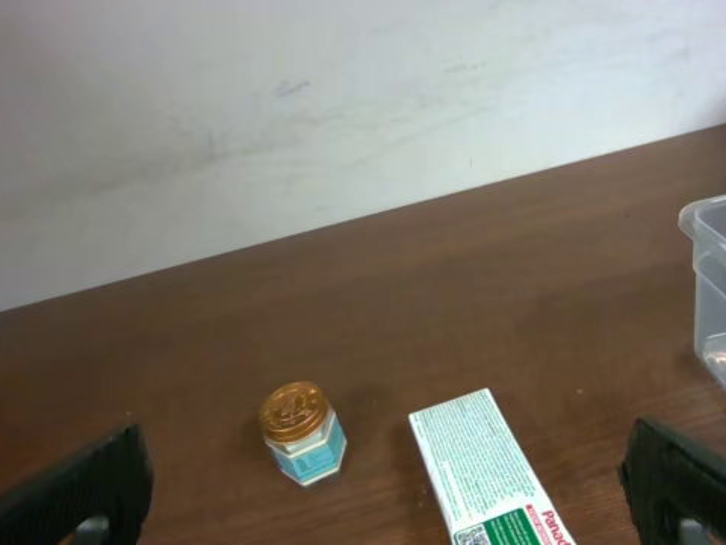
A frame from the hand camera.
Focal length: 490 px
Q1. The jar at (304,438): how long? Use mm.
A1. 60mm or so.

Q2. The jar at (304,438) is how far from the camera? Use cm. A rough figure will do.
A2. Roughly 28cm from the viewpoint.

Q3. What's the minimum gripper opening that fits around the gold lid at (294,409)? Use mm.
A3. About 40mm.

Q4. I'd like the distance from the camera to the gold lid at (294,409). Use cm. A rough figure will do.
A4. Maybe 28cm.

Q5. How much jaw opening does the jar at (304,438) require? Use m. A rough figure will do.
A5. Looks like 0.04m.

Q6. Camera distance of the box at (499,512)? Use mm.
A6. Roughly 221mm.

